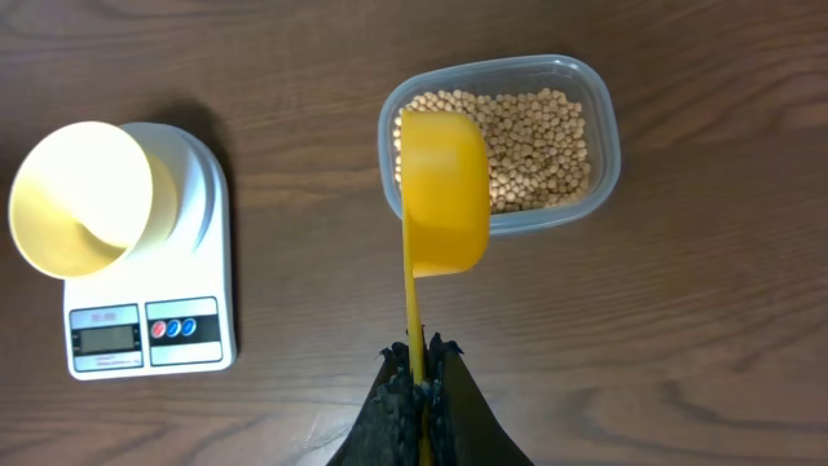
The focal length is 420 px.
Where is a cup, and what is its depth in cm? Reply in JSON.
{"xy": [93, 201], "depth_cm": 34.9}
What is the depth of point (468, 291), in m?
0.344
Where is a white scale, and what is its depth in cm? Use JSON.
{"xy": [148, 311], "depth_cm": 35.6}
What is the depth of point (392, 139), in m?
0.297
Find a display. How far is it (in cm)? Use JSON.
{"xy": [110, 338], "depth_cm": 36.0}
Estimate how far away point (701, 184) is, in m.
0.332
